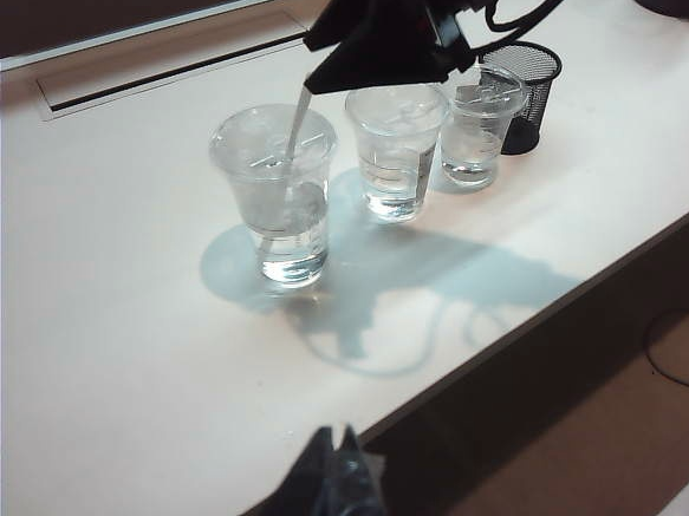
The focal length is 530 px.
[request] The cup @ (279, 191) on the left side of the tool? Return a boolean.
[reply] True
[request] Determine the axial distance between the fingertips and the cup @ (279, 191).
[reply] About 30.1 cm along the axis.
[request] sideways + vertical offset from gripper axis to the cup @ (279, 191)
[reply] Shift 7.5 cm to the left and 8.7 cm down.
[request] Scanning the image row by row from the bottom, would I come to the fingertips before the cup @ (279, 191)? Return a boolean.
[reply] True.
